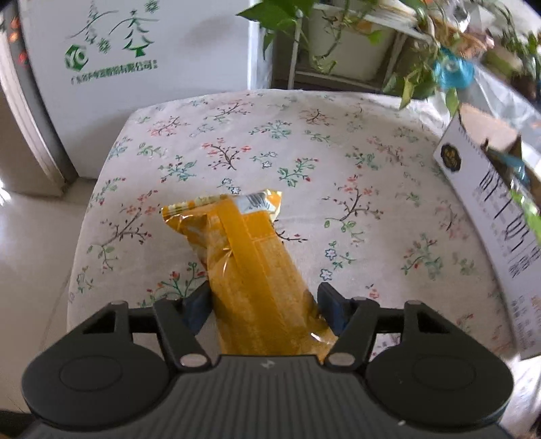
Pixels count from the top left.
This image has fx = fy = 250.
How far does the camera sit from pixel <140, 168> (centimeters)?
23.6 centimetres.
Compute the depth of pixel <261, 128> in camera coordinates. Give it in centimeters.
28.8 centimetres.
How far into the scene is pixel <125, 279>, counting from the camera (centimeters)?
16.3 centimetres.
